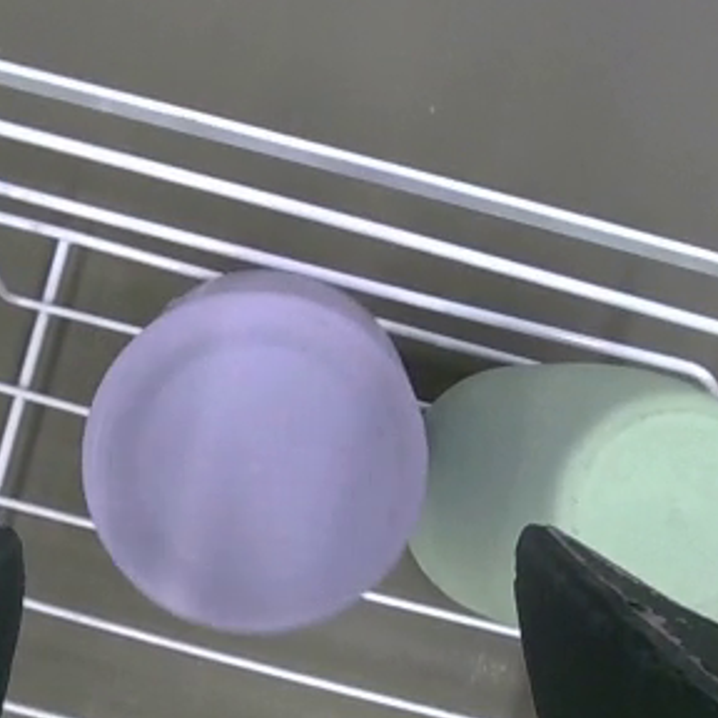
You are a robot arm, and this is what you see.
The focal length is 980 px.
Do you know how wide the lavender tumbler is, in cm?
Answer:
About 6.0 centimetres across.
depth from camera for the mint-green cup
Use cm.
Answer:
The depth is 19.7 centimetres.
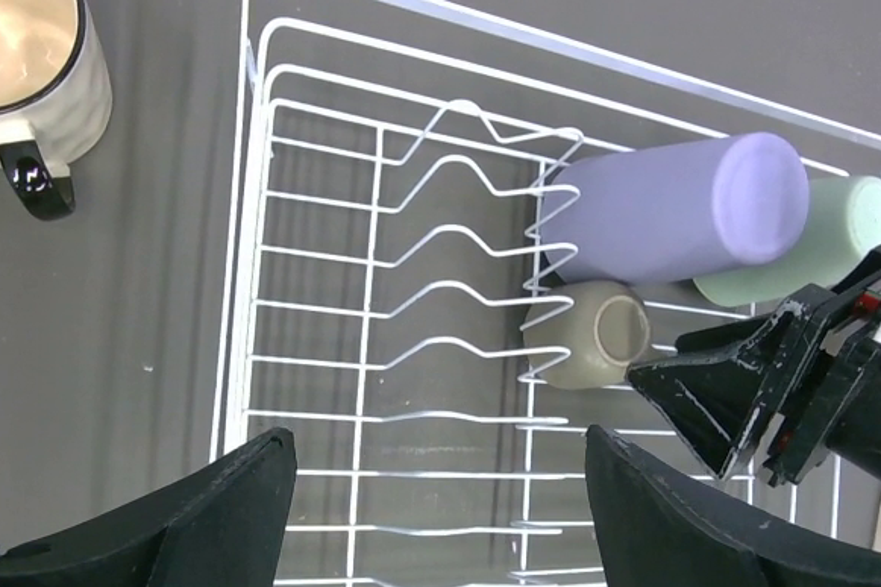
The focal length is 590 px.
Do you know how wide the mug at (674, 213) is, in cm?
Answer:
About 6.8 centimetres across.
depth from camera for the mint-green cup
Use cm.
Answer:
The depth is 32.9 centimetres.
